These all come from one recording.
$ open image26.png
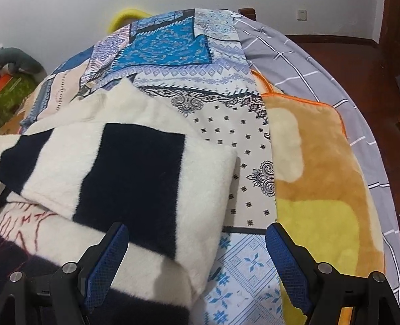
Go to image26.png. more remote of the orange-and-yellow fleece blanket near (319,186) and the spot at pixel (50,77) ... The spot at pixel (50,77).
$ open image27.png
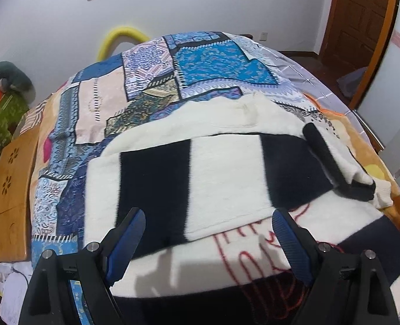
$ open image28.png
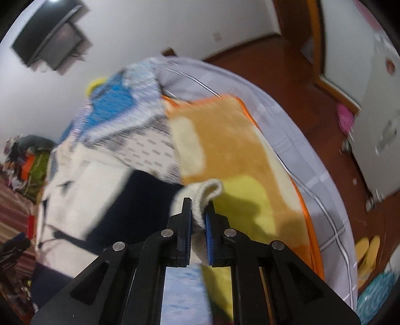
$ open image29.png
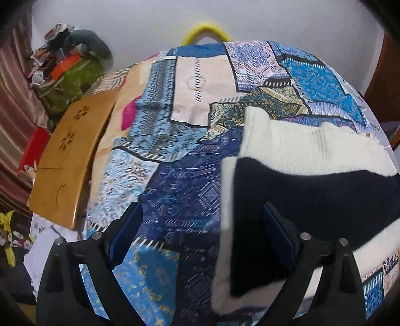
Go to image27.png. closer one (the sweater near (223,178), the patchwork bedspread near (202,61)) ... The sweater.
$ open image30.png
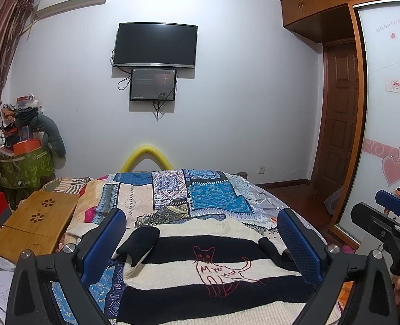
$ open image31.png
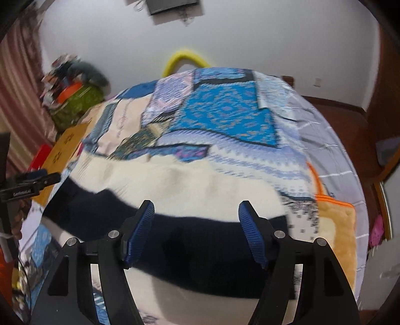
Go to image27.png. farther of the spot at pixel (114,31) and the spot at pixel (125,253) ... The spot at pixel (114,31).
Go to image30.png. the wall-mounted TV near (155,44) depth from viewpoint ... 52.1 inches.
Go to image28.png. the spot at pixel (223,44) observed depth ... 49.7 inches.
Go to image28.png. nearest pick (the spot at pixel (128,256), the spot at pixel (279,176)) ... The spot at pixel (128,256).
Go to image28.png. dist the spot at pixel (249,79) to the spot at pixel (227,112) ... 39.8 inches.
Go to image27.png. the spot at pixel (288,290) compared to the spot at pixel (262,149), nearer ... The spot at pixel (288,290).
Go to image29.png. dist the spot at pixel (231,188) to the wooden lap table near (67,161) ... 18.4 inches.
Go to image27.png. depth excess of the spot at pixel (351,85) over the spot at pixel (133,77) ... 23.5 inches.
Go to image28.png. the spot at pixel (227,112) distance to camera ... 10.9 inches.
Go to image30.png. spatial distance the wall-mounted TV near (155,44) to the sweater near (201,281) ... 65.9 inches.
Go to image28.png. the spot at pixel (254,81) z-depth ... 39.3 inches.
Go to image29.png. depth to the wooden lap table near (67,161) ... 13.1 inches.
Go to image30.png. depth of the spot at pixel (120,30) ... 47.0 inches.
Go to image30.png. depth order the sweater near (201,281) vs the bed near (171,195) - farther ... The bed.
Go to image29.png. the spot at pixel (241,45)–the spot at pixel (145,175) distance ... 20.5 inches.
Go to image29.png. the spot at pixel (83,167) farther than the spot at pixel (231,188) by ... 6.6 inches.
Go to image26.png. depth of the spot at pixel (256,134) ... 10.8 inches.
